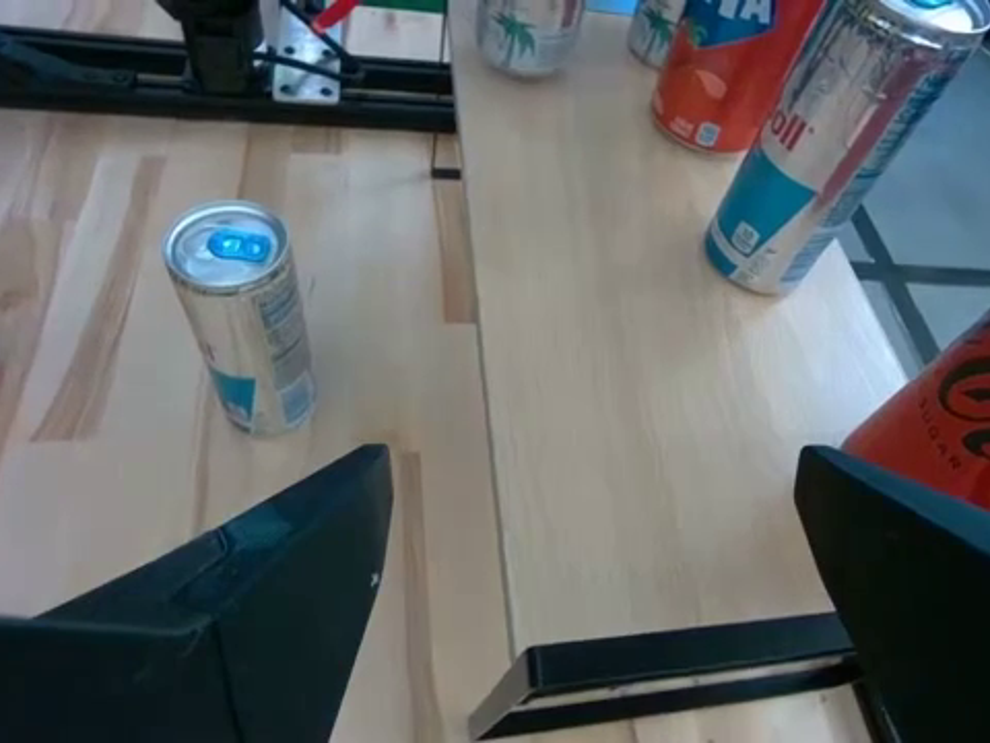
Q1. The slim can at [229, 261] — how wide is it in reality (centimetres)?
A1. About 4.9 cm.

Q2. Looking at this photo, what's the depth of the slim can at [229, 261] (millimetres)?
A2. About 292 mm from the camera.

